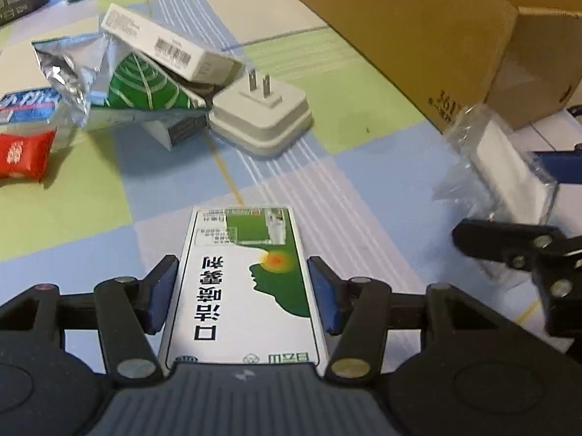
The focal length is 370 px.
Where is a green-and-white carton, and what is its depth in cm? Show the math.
Pixel: (246, 254)
Edge pixels: (175, 285), (311, 288)
Apparent span = √((311 - 175)² + (288 - 285)²) = 136 px
Real span ≈ 4.8 cm
Depth = focal length × real span / apparent span = 370 × 4.8 / 136 = 13.1 cm
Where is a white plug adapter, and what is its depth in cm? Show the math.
Pixel: (262, 117)
Edge pixels: (223, 89), (299, 137)
Apparent span = √((299 - 223)² + (137 - 89)²) = 90 px
Real span ≈ 6.7 cm
Depth = focal length × real span / apparent span = 370 × 6.7 / 90 = 27.5 cm
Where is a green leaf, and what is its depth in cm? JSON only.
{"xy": [134, 92], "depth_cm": 22.5}
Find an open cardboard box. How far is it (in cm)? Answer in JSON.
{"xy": [423, 8], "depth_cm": 24.2}
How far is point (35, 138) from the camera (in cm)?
25.4
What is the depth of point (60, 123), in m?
0.276
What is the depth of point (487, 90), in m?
0.210
